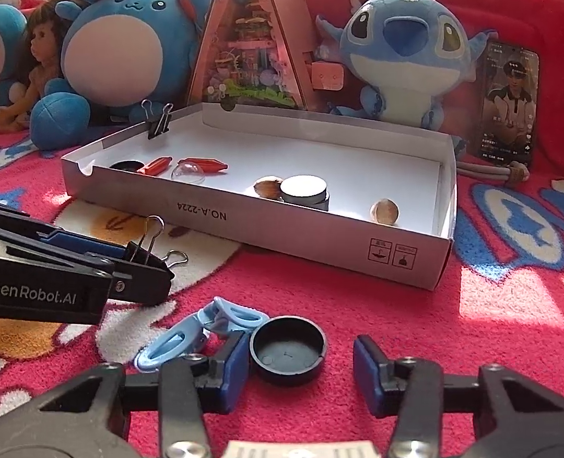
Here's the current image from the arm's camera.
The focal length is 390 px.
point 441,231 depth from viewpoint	0.245 m
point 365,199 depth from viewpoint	0.309 m
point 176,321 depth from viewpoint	0.189 m
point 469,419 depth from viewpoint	0.135 m
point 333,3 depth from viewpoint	0.469 m
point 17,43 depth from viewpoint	0.515 m
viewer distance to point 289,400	0.152 m
